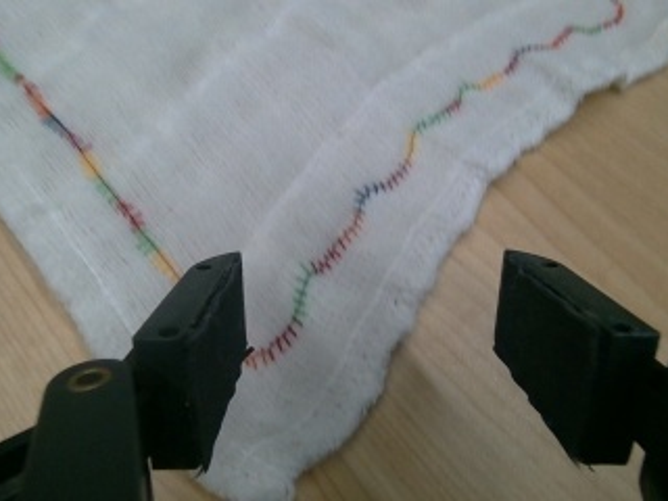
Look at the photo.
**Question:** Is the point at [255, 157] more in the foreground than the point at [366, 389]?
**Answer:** no

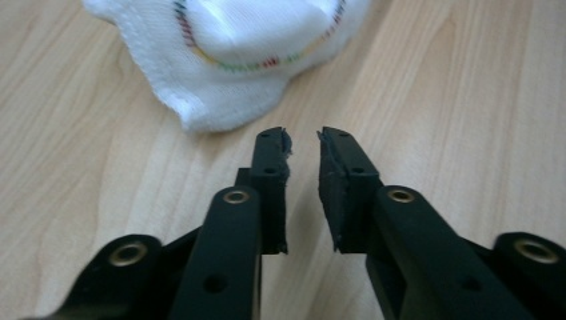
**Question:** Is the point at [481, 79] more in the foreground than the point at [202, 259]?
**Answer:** no

